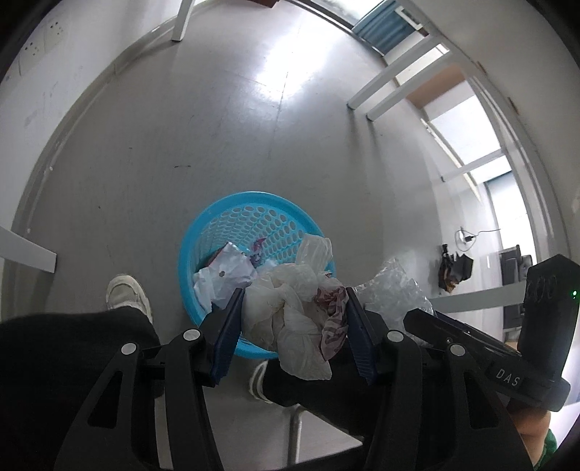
Prompt: Is the camera closer to the blue perforated trash basket at pixel (253, 221) than to point (469, 319)? Write 1 for yes and 0 for no.
Response: 1

Prompt: Using depth, how far is the crumpled white plastic bag at pixel (290, 311) from point (112, 166) (centimeters)?
Response: 63 cm

Prompt: Is the separation between the crumpled white plastic bag at pixel (290, 311) and the camera under 20 cm? Write 1 for yes and 0 for no.
Response: 1

